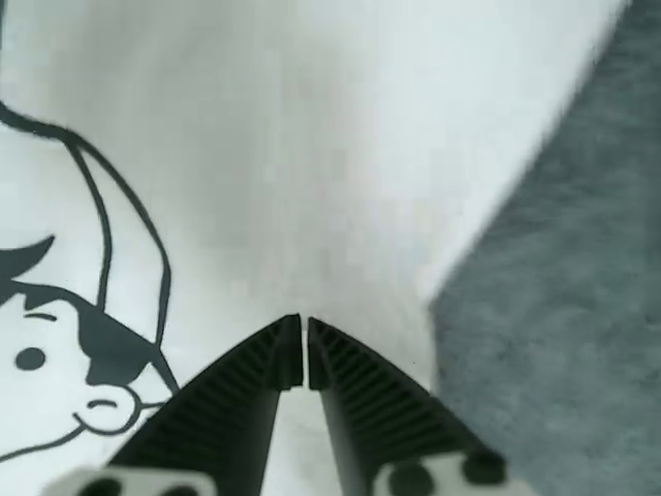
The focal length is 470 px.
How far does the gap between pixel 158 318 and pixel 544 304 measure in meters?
0.132

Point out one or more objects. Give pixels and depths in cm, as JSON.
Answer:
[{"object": "white shirt", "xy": [331, 144], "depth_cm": 14.5}]

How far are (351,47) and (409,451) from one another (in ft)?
0.347

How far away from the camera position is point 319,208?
0.154 m

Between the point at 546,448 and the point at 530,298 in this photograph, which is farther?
the point at 546,448

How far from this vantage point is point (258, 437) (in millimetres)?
109

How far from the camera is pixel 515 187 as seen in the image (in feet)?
0.477

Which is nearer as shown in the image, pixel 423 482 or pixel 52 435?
pixel 423 482

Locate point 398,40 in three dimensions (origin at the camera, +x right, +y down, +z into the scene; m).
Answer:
(0.020, -0.059, 0.133)

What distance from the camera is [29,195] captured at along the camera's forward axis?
147 mm

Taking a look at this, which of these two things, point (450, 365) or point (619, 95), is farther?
point (450, 365)

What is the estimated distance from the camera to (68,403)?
0.574ft

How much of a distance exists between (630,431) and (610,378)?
0.088 ft

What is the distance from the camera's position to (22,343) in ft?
0.548

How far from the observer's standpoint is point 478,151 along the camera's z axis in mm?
141

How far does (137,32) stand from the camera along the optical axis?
0.458ft

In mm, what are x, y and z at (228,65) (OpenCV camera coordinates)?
(-29, -53, 135)

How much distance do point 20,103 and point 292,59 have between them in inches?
3.41
